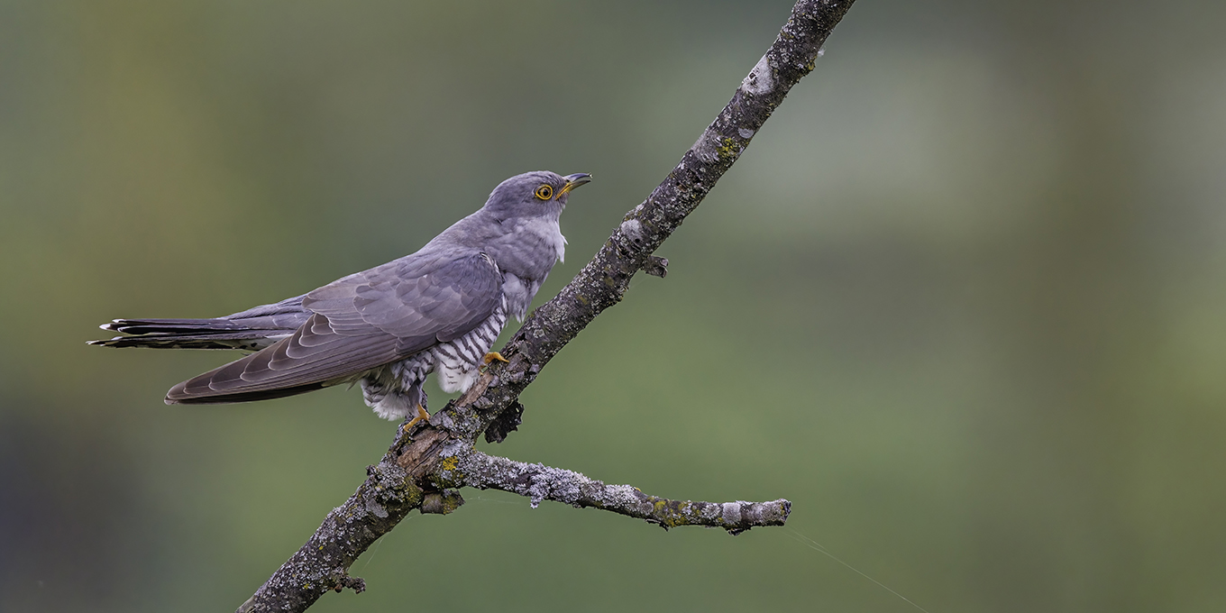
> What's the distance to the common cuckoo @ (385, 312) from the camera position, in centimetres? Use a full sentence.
From the viewpoint of this photo, the common cuckoo @ (385, 312) is 60.9 cm away.
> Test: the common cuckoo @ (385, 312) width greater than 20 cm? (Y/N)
N
